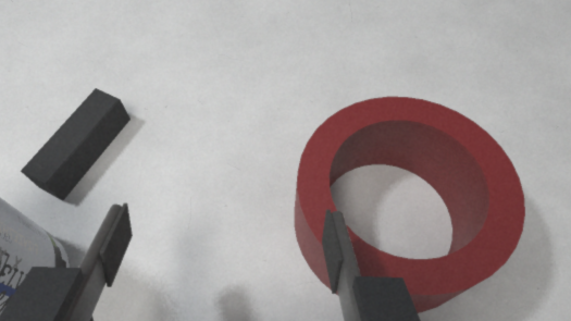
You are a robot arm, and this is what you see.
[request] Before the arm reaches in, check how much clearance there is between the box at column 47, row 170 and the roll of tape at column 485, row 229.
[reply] Approximately 0.127 m.
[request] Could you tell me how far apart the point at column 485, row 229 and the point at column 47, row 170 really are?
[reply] Approximately 0.237 m.
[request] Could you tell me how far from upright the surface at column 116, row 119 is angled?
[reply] Approximately 0°.
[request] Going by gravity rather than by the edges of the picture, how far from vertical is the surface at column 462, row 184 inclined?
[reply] Approximately 0°.
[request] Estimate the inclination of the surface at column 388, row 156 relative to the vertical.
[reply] Approximately 0°.
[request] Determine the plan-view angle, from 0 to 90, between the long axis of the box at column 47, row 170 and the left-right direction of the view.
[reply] Approximately 63°.
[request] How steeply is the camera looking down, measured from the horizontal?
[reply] Approximately 60°.
